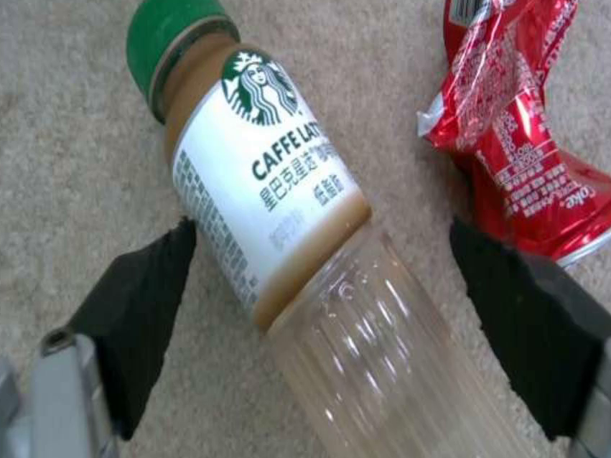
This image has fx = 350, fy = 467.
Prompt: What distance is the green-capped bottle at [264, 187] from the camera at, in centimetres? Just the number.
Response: 9.6

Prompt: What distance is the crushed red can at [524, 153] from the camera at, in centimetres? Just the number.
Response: 12.7

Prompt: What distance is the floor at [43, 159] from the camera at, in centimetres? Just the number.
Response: 13.3

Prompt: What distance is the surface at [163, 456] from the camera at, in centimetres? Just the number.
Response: 11.9

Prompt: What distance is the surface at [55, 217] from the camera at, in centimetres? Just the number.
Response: 12.9

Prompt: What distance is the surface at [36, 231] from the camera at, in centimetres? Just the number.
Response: 12.7

